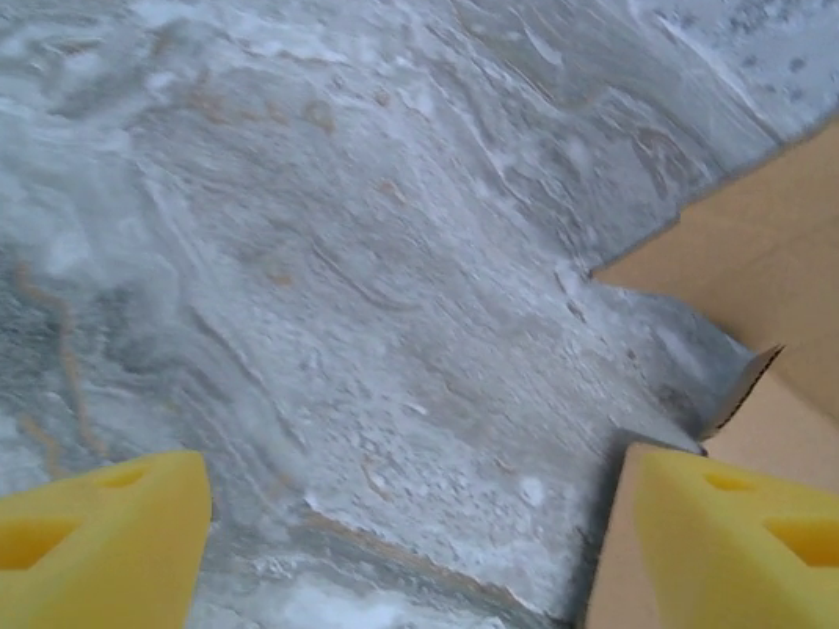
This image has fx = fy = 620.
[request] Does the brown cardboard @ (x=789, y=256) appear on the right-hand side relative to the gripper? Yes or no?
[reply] yes
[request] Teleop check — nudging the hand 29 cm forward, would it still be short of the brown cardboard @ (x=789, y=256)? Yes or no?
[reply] no
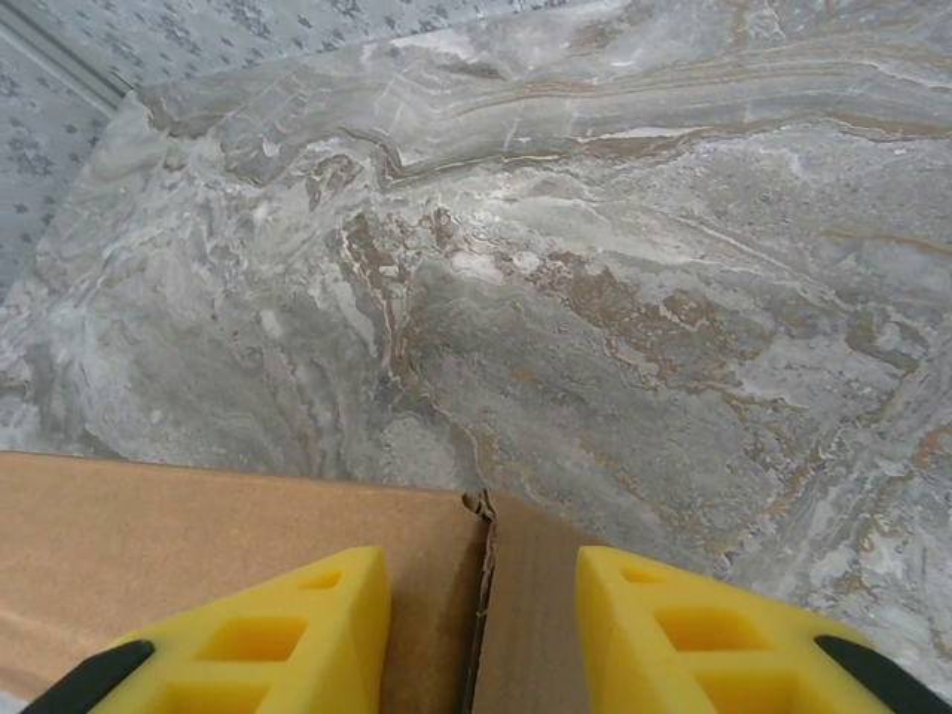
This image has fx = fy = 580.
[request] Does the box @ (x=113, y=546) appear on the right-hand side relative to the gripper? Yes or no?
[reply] no
